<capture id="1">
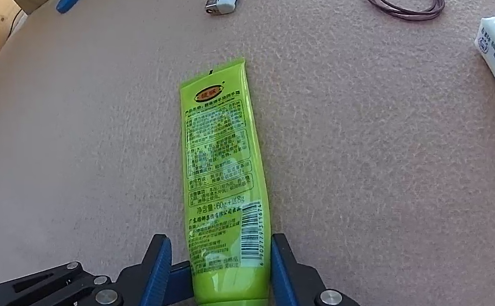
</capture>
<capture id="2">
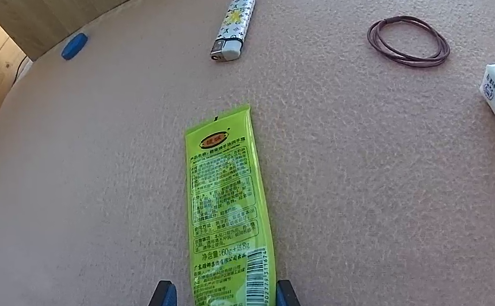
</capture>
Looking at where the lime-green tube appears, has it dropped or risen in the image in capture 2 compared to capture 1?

dropped

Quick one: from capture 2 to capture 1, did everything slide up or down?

up

